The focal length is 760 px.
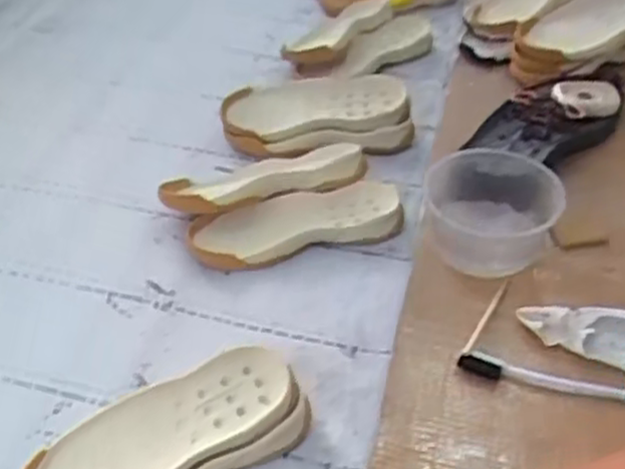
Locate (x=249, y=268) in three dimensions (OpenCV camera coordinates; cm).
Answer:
(-6.9, 3.7, 82.9)

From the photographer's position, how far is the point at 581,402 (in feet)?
2.146

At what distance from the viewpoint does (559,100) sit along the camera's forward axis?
92.2 cm

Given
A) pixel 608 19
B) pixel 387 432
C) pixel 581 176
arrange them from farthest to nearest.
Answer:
pixel 608 19, pixel 581 176, pixel 387 432

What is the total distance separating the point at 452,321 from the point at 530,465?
16.2 centimetres

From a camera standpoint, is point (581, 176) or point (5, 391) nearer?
point (5, 391)

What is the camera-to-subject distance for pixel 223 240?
2.761ft

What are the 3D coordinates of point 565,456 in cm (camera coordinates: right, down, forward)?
(20.2, 17.8, 61.6)

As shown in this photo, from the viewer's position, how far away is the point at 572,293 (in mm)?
765

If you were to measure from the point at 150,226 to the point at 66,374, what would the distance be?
0.219m

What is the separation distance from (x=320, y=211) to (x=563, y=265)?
26.7 cm

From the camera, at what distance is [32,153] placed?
100.1cm

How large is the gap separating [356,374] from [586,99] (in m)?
0.463

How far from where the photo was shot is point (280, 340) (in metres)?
0.765

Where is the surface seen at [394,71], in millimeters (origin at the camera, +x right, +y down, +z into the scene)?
(121, -241, 1123)

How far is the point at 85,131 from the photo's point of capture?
99.9 cm

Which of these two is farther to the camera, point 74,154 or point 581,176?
point 74,154

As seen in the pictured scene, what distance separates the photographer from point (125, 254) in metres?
0.831

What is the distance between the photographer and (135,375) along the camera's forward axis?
0.724 m

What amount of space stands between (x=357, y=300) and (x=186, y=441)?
0.247 m

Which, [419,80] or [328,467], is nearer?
[328,467]

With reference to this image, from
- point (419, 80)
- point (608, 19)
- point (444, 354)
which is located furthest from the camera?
point (419, 80)

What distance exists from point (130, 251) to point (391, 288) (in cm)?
28.9
